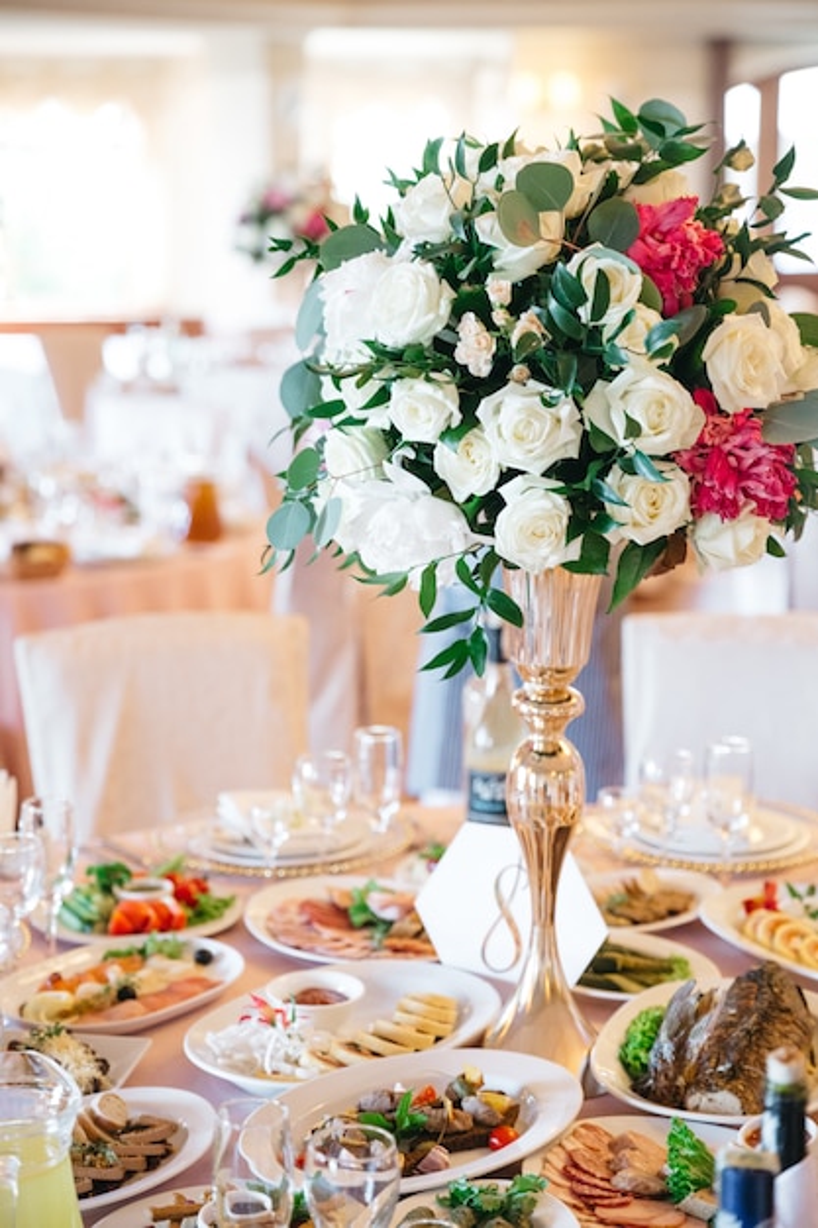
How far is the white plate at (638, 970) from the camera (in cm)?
187.7
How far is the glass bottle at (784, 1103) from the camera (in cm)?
92.7
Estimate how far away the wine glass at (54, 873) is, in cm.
199.7
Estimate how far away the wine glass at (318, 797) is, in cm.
230.7
